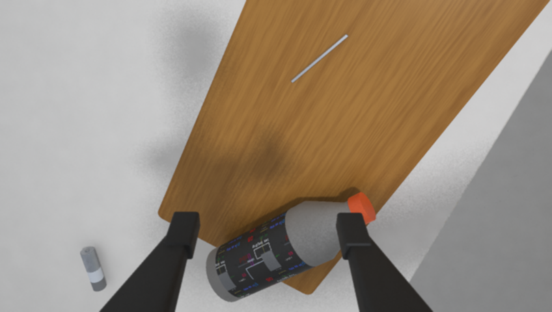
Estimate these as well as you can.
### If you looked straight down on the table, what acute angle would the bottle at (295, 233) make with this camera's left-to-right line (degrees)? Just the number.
38

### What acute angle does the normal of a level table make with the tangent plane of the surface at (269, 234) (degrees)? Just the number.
28

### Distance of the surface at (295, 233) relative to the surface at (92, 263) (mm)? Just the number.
310

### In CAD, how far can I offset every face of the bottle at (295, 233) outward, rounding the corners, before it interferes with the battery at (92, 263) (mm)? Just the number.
182

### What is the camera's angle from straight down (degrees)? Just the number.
29

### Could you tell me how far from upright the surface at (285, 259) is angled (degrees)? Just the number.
82

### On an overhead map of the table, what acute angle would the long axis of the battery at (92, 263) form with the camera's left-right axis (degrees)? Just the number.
86

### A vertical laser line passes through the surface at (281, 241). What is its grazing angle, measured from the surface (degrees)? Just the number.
51

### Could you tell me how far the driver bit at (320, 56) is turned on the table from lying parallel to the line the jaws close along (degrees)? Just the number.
44

